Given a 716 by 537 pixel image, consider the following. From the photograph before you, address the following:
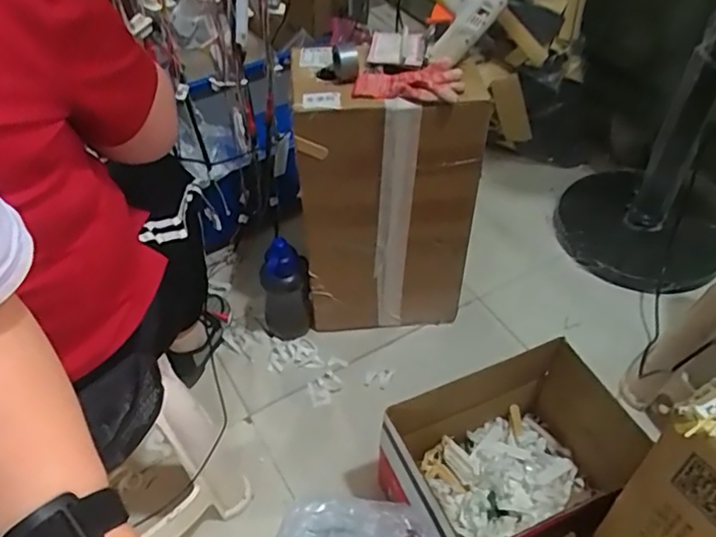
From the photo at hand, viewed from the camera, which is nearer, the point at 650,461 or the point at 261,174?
the point at 650,461

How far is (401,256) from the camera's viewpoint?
1.24 meters

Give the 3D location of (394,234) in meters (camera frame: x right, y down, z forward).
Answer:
(0.071, -0.067, 1.179)

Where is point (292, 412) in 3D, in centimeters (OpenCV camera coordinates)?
(-13.6, 29.7, 123.0)

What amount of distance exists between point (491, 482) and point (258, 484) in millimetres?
424

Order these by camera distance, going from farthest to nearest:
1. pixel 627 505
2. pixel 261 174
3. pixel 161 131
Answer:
pixel 261 174 → pixel 627 505 → pixel 161 131

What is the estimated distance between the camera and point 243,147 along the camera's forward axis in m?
1.29

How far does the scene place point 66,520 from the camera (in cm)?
28.5

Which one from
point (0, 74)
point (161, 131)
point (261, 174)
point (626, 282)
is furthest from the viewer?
point (626, 282)

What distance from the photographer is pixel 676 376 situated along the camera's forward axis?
112.1 cm

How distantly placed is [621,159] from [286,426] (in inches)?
56.54

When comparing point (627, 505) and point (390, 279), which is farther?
point (390, 279)

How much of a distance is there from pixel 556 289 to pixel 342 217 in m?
0.70

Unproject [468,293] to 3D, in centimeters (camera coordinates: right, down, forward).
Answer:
(27.1, 6.0, 147.8)

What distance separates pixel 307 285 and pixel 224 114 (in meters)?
0.41

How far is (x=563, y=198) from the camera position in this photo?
68.41 inches

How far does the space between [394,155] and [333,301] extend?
392 millimetres

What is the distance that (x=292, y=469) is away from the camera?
1.14 meters

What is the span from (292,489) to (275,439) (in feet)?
0.37

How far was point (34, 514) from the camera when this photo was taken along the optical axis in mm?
285

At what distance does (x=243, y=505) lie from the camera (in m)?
1.07

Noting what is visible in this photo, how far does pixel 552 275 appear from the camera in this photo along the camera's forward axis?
1.59 metres

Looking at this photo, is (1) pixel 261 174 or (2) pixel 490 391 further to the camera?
(1) pixel 261 174
